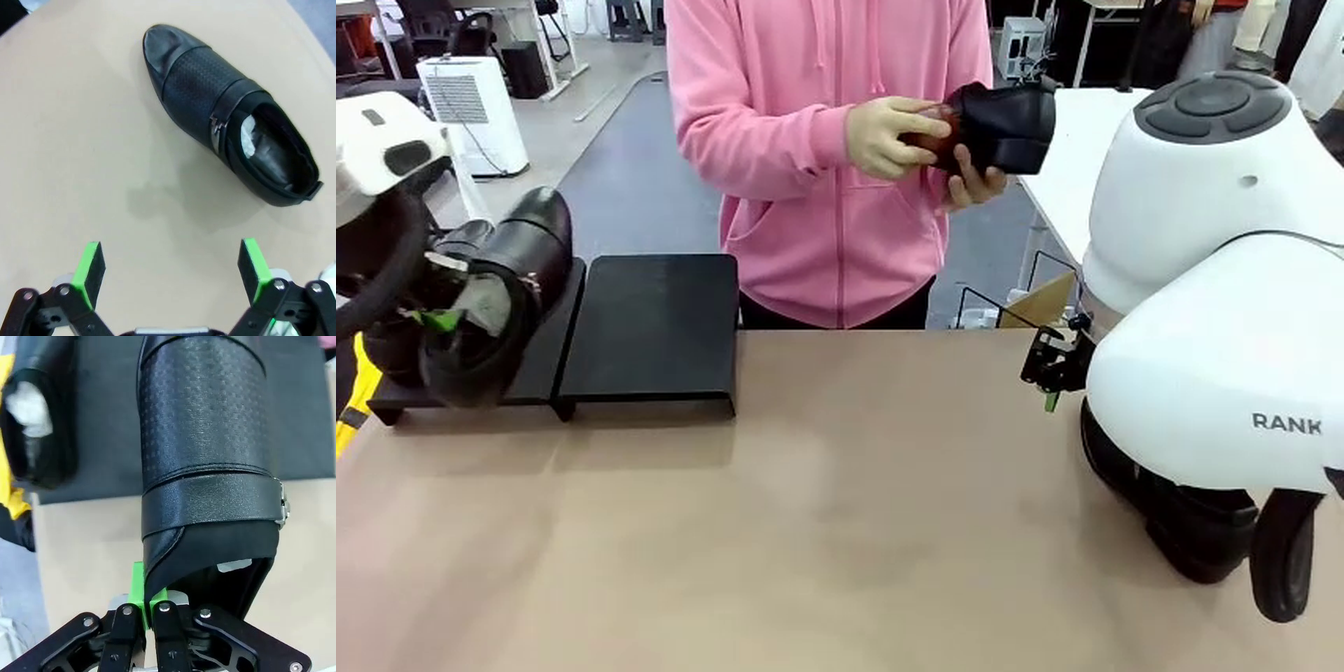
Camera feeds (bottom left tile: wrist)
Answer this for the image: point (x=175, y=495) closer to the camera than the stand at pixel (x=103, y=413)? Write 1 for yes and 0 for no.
1
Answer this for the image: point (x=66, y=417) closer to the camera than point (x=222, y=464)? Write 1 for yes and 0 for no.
0
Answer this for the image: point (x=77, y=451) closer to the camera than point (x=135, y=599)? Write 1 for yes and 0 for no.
0
